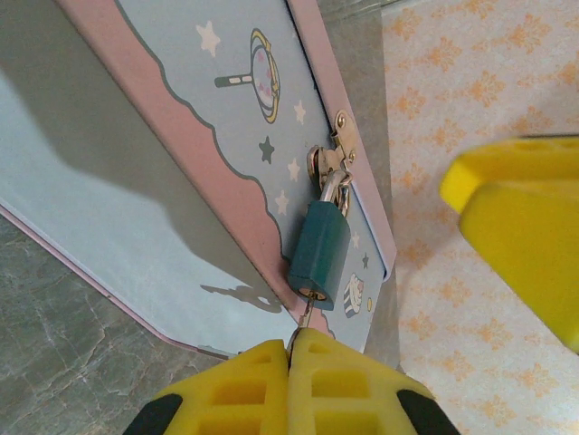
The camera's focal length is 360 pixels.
1. Report the depth value at the padlock. Measure in inches.
3.7
2. Calculate the distance from the thin key at [304, 319] to the padlock at [318, 260]. Measure in inches.
0.8
3. Length of the padlock (longest side) in inches?
1.6
4. What's the depth of the thin key in this frame in inches?
4.1
